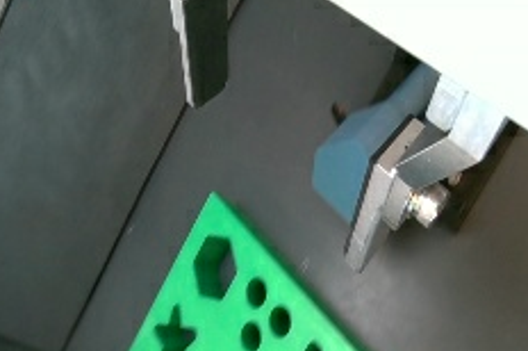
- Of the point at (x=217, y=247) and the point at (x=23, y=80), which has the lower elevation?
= point at (x=217, y=247)
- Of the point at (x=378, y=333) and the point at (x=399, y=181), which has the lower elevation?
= point at (x=378, y=333)
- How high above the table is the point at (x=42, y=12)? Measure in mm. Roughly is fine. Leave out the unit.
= 141
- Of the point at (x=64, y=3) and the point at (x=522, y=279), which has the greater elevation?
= point at (x=64, y=3)
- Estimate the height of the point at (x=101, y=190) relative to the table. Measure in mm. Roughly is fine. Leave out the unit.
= 39
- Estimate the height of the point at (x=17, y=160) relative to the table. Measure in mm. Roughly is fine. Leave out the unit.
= 113
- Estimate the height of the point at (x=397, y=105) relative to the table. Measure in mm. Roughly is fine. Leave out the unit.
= 107
